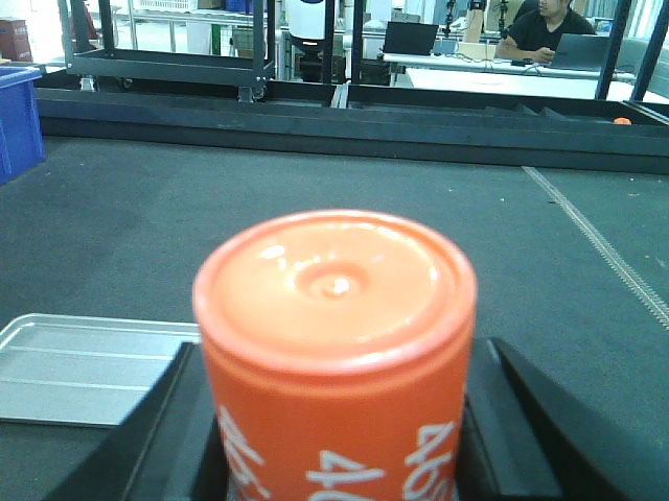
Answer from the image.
Question: So how far away from us is the tray @ column 85, row 371 in this picture in centimeters? Roughly is fine.
Answer: 49

Question: So how far away from us is the orange capacitor @ column 335, row 344 in this picture in centimeters? Roughly is fine.
Answer: 7

Question: So how far away from us is the point at column 267, row 377 in this picture in centimeters? Roughly is fine.
Answer: 7

Question: So how far away from us is the point at column 27, row 261 in this picture in centimeters? Roughly is fine.
Answer: 67

Question: So how far away from us is the point at column 133, row 236 in this picture in centimeters? Roughly is fine.
Answer: 75

Question: So how far away from us is the point at column 81, row 418 in this picture in centimeters? Roughly is fine.
Answer: 44

Question: Give the depth of the point at column 177, row 306 relative to the camera. Give it in centimeters. Roughly is fine.
Answer: 60

